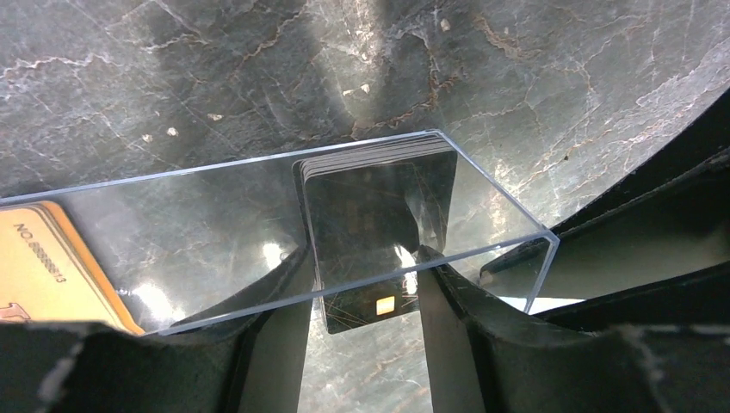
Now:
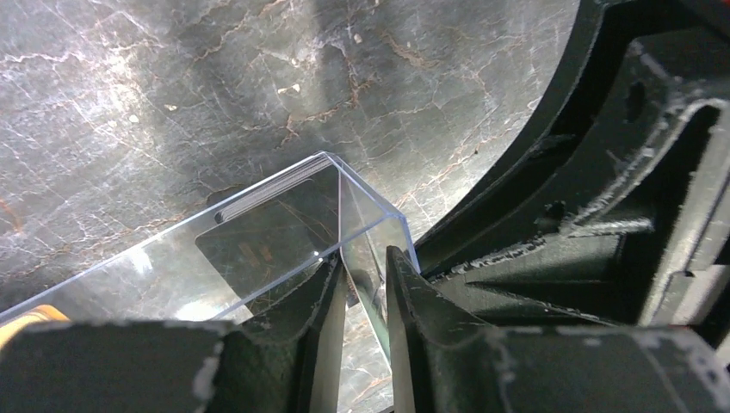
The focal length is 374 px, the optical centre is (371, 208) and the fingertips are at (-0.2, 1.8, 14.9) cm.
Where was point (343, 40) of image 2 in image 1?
[426, 27]
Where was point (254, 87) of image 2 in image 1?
[315, 89]
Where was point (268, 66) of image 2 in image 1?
[333, 63]
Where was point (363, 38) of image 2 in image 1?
[452, 24]
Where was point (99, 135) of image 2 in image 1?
[132, 152]
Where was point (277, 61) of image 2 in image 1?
[344, 56]
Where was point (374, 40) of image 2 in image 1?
[465, 27]
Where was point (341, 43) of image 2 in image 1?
[424, 31]
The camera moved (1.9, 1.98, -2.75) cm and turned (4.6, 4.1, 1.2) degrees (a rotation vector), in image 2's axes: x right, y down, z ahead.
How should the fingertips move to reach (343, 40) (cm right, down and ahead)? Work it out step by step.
Match in image 1: (426, 27)
Lens distortion: small
Without the rotation = (426, 27) rotated by (-4.6, -4.1, -1.2) degrees = (394, 63)
Shift in x = 394 - 343 = 51 px
Pixels from centre = 394 - 371 = 23 px
Depth = (focal length * move right - pixels from centre * move ahead) / shift = (374 * 1.9 - 23 * (-2.75)) / 51 = (710.6 - (-63.25)) / 51 = 773.85 / 51 = 15.2 cm
Right of the camera = (x - centre x) * depth / focal length = (343 - 371) * 15.2 / 374 = -1.1 cm
Down from the camera = (y - centre y) * depth / focal length = (40 - 208) * 15.2 / 374 = -6.8 cm
Offset = (right, down, depth) - fingertips = (-1.1, -6.8, 15.2) - (-0.2, 1.8, 14.9) = (-0.9, -8.6, 0.3) cm
Between the fingers? no
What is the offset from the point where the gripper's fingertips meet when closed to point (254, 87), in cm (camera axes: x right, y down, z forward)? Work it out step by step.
Match in image 1: (315, 89)
Lens distortion: small
Without the rotation = (315, 89) rotated by (-4.6, -4.1, -1.2) degrees = (287, 121)
Shift in y = 121 - 87 = 34 px
Pixels from centre = 121 - 208 = -87 px
Depth = (focal length * move down - pixels from centre * move ahead) / shift = (374 * 1.98 - (-87) * (-2.75)) / 34 = (740.52 - 239.25) / 34 = 501.27 / 34 = 14.7 cm
Right of the camera = (x - centre x) * depth / focal length = (254 - 371) * 14.7 / 374 = -4.6 cm
Down from the camera = (y - centre y) * depth / focal length = (87 - 208) * 14.7 / 374 = -4.8 cm
Offset = (right, down, depth) - fingertips = (-4.6, -4.8, 14.7) - (-0.2, 1.8, 14.9) = (-4.4, -6.6, -0.2) cm
Between the fingers? no
